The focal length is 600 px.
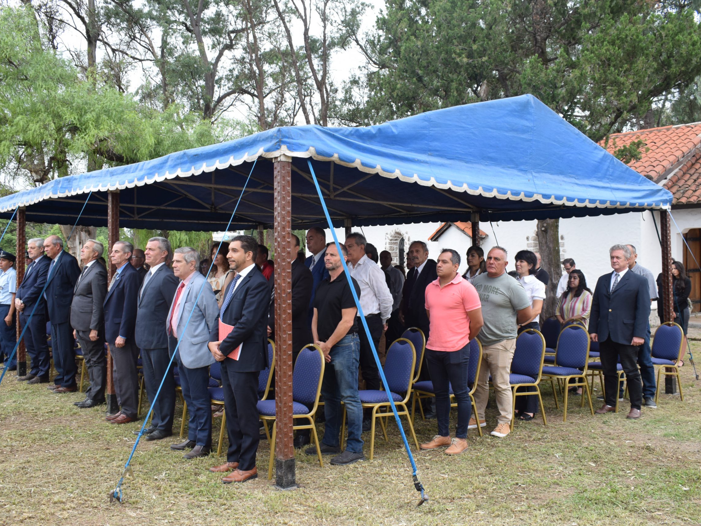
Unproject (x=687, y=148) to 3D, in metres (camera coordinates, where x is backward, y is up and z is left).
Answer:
(-15.11, 2.91, -8.52)

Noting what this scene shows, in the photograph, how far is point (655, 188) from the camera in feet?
22.7

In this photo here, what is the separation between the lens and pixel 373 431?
4.57 metres

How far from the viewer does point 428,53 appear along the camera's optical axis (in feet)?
46.1

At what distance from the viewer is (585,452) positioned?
191 inches

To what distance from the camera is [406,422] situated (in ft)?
18.4

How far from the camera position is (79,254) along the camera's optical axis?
1655 centimetres

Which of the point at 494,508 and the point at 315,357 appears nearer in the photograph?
the point at 494,508

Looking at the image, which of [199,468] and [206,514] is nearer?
[206,514]

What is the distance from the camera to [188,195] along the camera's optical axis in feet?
24.5

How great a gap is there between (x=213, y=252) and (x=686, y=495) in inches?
211

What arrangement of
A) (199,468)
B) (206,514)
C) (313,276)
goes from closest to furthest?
(206,514), (199,468), (313,276)

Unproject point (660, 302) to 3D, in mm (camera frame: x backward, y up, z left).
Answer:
(-8280, -550, -4301)

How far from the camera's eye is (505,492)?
4004 millimetres

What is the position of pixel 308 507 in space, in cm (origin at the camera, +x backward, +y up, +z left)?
(-371, -152, 26)

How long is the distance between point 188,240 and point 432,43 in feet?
28.5

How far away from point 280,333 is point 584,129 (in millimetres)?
9299

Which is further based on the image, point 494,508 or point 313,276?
point 313,276

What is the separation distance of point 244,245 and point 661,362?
504cm

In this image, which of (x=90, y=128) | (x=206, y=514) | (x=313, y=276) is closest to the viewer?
(x=206, y=514)

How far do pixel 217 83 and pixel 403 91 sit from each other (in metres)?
12.6

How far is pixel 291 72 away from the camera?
897 inches

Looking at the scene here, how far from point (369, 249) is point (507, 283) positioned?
2200mm
